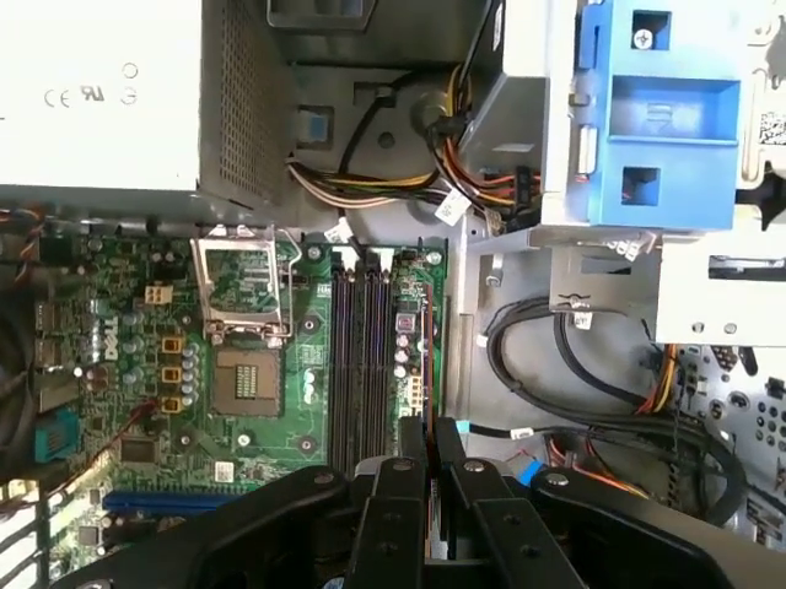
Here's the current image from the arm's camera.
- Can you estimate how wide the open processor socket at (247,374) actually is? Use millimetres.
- 42 mm
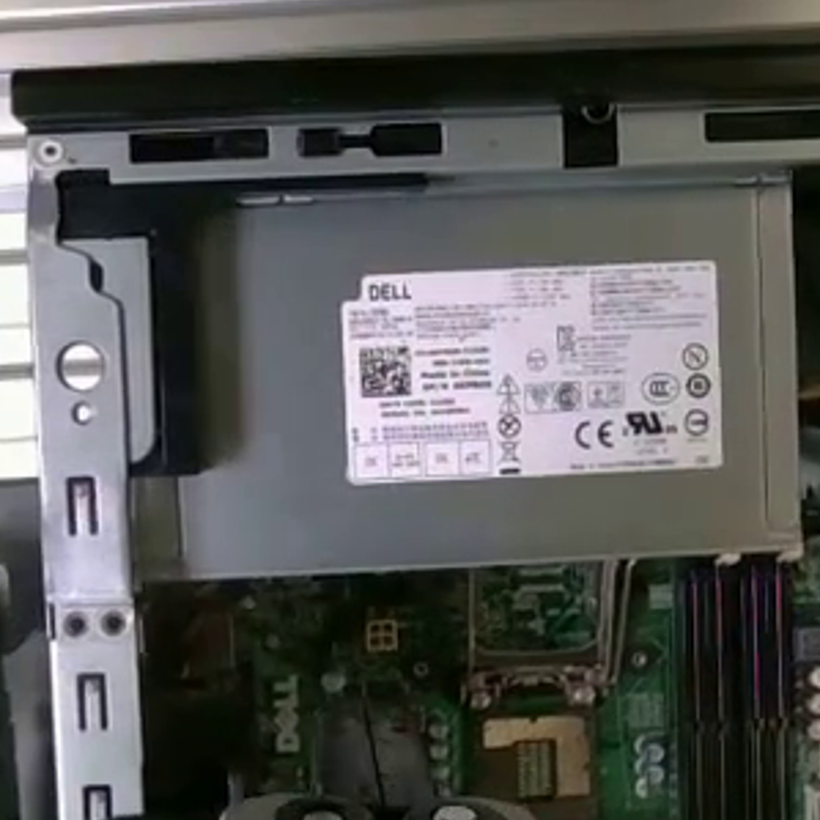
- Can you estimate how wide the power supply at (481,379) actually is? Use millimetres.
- 78 mm
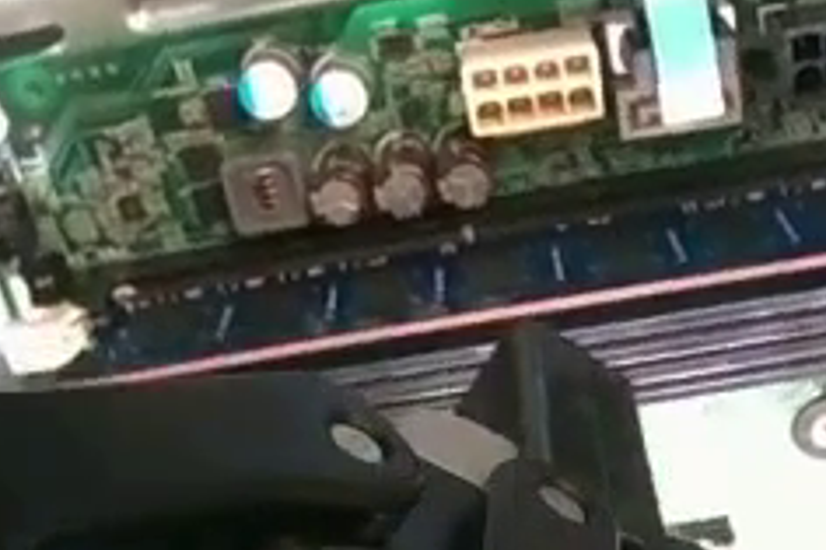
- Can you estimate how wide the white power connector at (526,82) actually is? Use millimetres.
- 13 mm
